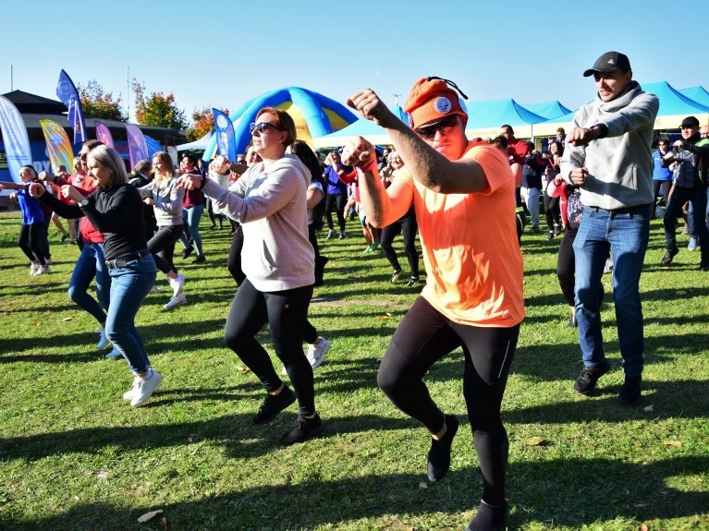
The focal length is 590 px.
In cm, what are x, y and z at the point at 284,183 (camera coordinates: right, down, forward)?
(-42, -49, 351)

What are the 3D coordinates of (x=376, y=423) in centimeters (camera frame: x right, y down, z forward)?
(16, 112, 419)

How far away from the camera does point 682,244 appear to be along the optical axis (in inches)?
446

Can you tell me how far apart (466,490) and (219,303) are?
6076 mm

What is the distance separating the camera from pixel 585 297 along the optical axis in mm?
4363

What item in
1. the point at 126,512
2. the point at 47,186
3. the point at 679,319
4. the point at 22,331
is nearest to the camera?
the point at 126,512

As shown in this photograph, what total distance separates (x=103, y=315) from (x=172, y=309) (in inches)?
82.1

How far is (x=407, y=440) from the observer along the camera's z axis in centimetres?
388

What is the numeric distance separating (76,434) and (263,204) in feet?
7.88

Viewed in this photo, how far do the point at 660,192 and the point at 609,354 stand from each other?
11810 mm

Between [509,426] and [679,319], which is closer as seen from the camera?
[509,426]

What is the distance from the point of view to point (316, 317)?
7.58 metres

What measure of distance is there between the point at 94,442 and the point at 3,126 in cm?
1284

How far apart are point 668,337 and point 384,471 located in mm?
3647

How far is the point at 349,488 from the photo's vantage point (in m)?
3.37

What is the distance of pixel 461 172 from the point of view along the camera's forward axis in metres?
2.21

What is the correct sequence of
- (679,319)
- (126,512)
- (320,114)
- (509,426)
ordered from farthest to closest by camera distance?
(320,114) → (679,319) → (509,426) → (126,512)

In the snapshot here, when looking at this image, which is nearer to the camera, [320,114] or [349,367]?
[349,367]

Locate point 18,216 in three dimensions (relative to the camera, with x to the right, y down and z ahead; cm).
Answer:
(-1502, -219, 2666)

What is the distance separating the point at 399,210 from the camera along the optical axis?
2779 millimetres

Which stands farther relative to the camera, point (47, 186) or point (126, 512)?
point (47, 186)

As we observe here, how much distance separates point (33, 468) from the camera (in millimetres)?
3865

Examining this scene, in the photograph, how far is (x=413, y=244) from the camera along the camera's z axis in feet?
29.5
